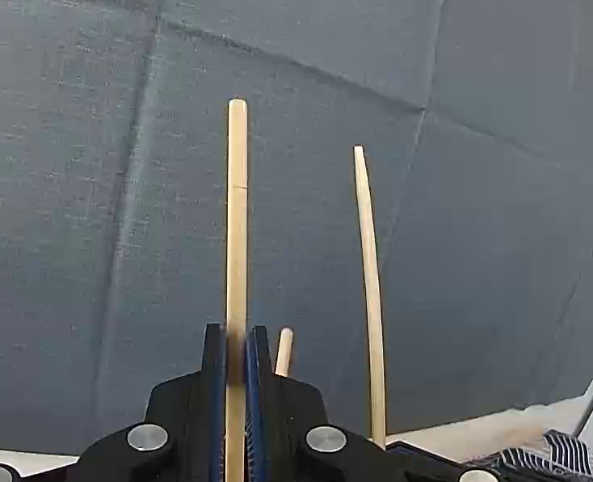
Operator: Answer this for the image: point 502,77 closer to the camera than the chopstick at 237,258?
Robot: No
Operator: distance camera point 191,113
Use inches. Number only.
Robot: 10.9
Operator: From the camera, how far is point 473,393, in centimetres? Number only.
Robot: 53.6
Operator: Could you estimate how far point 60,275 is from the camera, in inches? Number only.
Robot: 10.7
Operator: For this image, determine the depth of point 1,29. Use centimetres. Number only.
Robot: 21.1
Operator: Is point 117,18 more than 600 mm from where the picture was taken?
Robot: No
